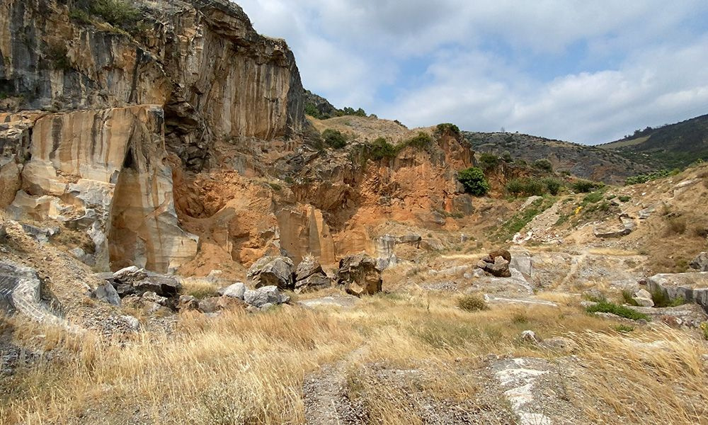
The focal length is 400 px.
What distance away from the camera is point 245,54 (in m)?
30.5

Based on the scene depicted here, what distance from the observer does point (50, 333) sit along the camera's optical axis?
17.3 ft

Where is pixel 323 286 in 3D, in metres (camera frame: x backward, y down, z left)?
(-17.83, 3.28, 1.34)

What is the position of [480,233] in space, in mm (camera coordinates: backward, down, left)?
(-32438, 1686, -10202)

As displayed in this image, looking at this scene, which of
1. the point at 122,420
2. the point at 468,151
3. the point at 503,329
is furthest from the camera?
the point at 468,151

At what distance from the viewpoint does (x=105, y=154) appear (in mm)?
17562

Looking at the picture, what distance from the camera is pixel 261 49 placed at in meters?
31.1

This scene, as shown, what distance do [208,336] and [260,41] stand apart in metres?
29.3

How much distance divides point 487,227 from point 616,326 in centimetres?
2633

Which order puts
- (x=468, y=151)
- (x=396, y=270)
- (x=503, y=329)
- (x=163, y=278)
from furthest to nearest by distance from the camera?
(x=468, y=151) → (x=396, y=270) → (x=163, y=278) → (x=503, y=329)

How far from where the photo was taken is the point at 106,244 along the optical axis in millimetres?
16453

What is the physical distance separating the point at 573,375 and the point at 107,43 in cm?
2661

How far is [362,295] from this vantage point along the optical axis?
16.2 m

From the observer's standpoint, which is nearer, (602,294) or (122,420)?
(122,420)

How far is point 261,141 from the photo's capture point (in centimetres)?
3147

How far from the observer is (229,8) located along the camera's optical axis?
1144 inches

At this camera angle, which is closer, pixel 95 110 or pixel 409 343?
pixel 409 343

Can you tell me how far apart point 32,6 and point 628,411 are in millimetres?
27933

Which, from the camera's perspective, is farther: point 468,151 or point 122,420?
point 468,151

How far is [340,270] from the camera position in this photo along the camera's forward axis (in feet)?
62.7

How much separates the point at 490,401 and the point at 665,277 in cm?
1194

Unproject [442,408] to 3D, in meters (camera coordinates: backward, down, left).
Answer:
(-3.62, 1.76, -0.80)

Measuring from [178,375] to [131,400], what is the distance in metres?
0.58
